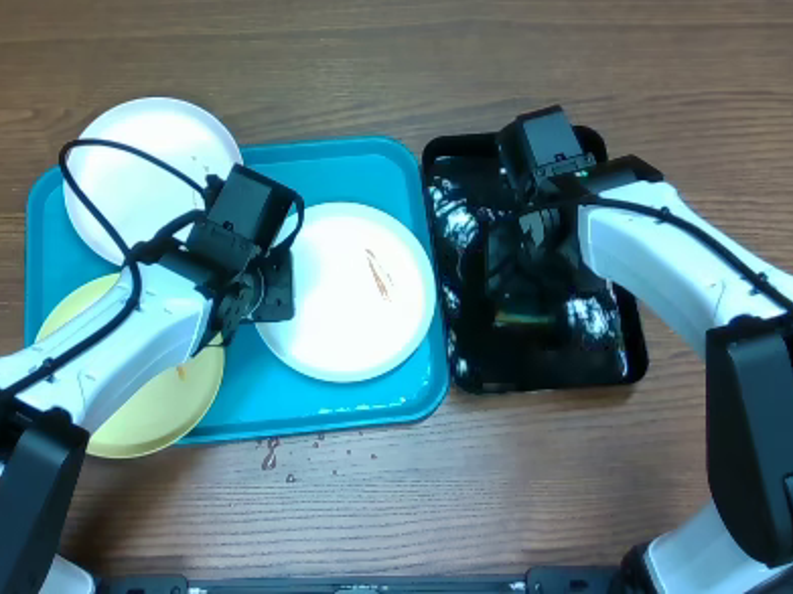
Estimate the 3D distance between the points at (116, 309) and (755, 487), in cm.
36.3
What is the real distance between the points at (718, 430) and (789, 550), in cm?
6.5
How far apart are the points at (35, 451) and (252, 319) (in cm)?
38.7
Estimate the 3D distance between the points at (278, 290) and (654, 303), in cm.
33.3
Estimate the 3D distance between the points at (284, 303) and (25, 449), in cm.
39.3
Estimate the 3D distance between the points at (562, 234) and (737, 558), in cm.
23.9
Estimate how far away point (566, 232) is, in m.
0.667
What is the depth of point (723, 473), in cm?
49.7
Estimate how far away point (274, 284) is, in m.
0.815
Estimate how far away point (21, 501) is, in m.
0.438
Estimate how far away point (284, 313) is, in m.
0.812
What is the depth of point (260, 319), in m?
0.815
